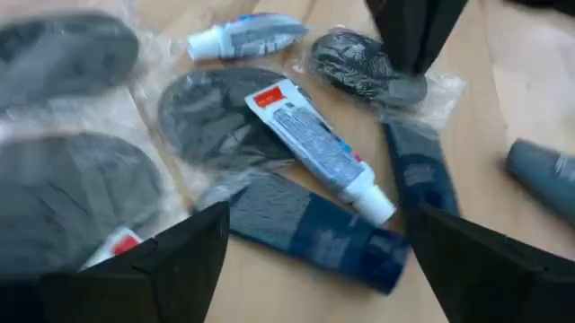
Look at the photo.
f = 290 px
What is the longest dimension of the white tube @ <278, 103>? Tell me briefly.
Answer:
I'd put the white tube @ <278, 103> at 4.1 in.
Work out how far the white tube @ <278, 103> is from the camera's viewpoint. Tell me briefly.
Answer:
The white tube @ <278, 103> sits about 6.9 in away.
